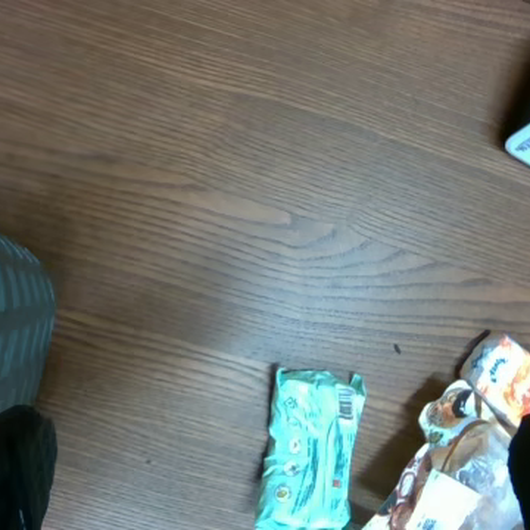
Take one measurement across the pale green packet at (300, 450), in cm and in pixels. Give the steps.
Real size ≈ 6.2 cm
Edge pixels: (270, 447), (350, 457)
Size in the image = √((350 - 270)² + (457 - 447)²) = 81 px
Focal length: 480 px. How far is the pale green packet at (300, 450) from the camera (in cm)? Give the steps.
Depth = focal length × real size / size in the image = 480 × 6.2 / 81 = 36.7 cm
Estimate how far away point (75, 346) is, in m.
0.367
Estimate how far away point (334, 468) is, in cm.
35.8
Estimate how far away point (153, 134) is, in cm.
38.1
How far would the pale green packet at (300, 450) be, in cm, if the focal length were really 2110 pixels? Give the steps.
Depth = focal length × real size / size in the image = 2110 × 6.2 / 81 = 161.5 cm
